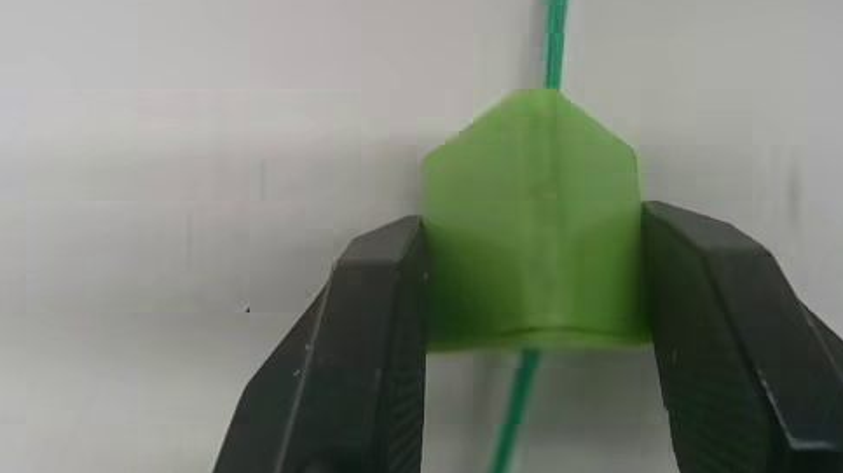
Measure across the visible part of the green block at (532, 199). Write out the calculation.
Actual size ~ 3.2 cm
Edge pixels: (528, 91), (539, 345)
Size in pixels = sqrt((539 - 528)**2 + (345 - 91)**2) = 254 px
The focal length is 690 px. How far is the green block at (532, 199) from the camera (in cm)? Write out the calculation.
Depth = focal length * actual size / size in pixels = 690 * 3.2 / 254 = 8.7 cm
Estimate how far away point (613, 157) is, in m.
0.10
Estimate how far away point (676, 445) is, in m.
0.08
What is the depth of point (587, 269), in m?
0.08
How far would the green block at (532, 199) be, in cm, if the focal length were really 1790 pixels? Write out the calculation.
Depth = focal length * actual size / size in pixels = 1790 * 3.2 / 254 = 22.6 cm
